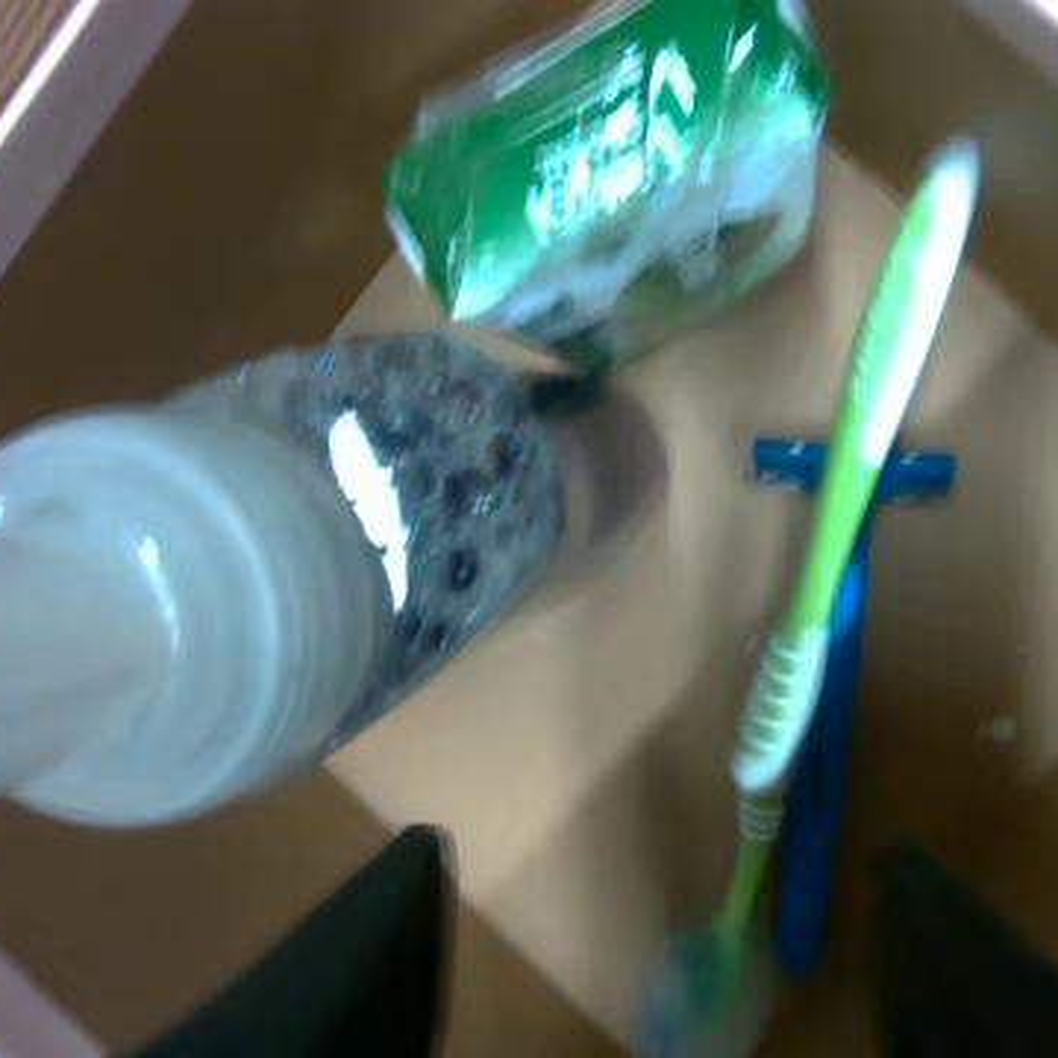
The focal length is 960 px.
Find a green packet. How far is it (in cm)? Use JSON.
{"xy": [601, 177], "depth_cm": 11.5}
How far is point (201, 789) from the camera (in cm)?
9.5
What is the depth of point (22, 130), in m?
0.115
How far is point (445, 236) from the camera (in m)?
0.118
